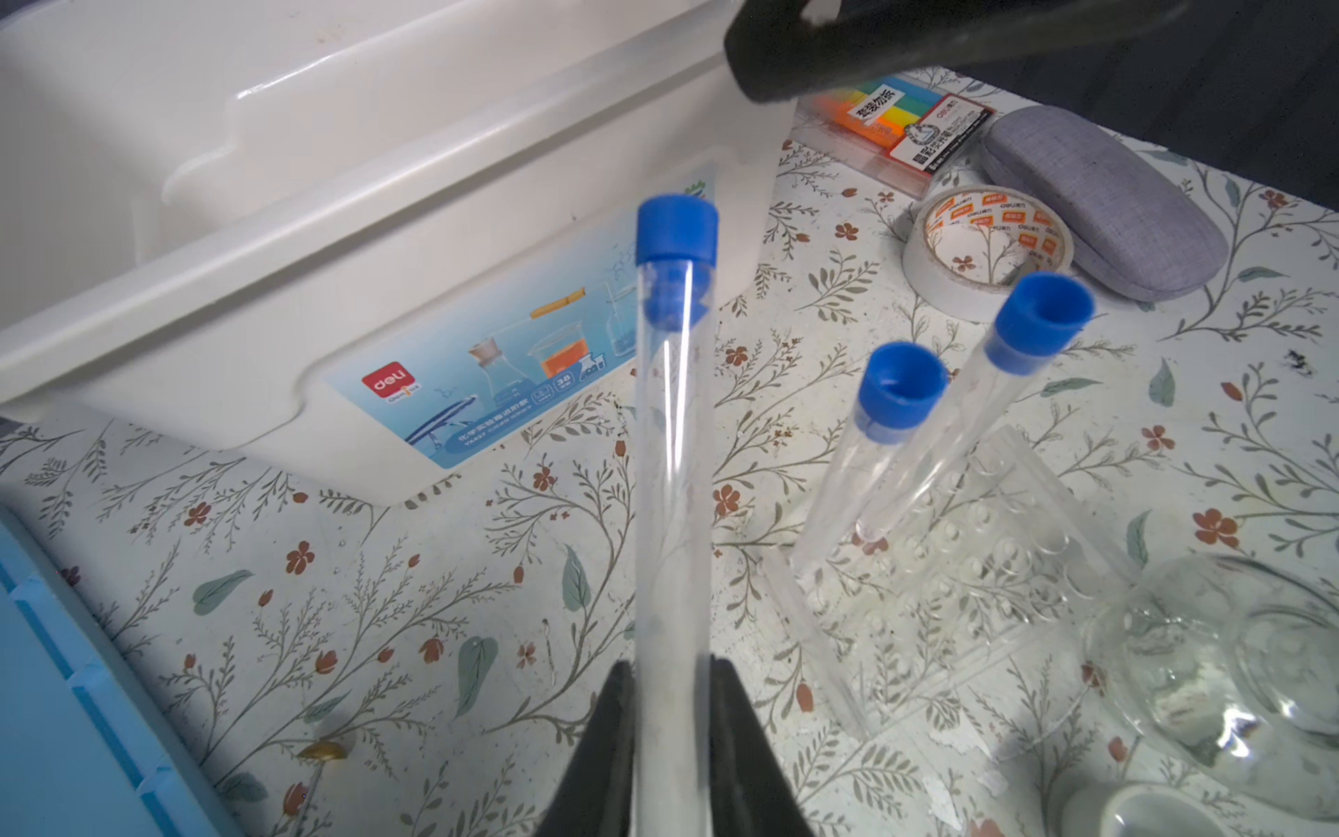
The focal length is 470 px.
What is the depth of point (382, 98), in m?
0.292
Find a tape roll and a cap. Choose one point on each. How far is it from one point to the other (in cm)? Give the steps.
Tape roll: at (987, 234), depth ~ 32.5 cm
Cap: at (904, 381), depth ~ 9.9 cm
Offset across the image ~ 20.4 cm
Depth offset = 32.5 - 9.9 = 22.6 cm
Distance = sqrt(offset across the image**2 + depth offset**2) = sqrt(20.4**2 + 22.6**2) = 30.4 cm
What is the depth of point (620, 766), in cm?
6.8
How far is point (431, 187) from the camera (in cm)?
13.7
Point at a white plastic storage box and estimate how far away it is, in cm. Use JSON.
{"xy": [318, 199], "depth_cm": 12.8}
